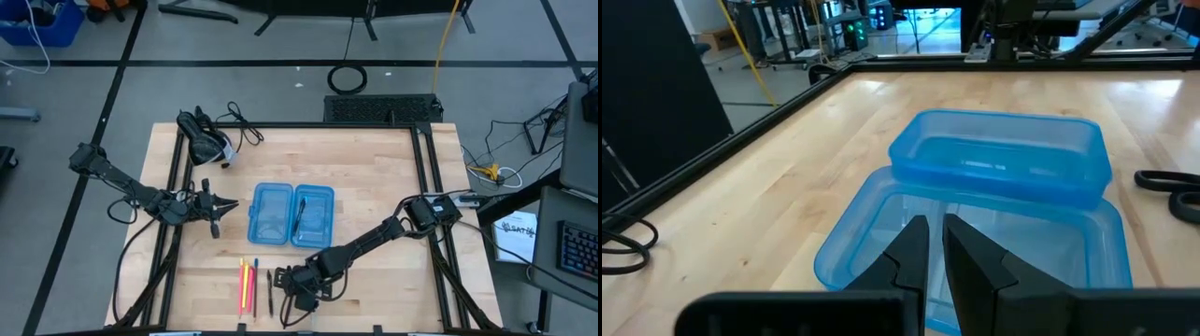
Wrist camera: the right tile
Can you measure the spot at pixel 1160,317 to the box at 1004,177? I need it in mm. 258 mm
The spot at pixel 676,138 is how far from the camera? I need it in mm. 1895 mm
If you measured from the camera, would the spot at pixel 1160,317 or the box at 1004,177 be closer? The spot at pixel 1160,317
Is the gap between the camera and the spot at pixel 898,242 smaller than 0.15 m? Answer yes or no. Yes
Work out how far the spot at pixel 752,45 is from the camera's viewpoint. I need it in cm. 368.6 cm
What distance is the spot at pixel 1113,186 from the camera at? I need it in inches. 12.3 in
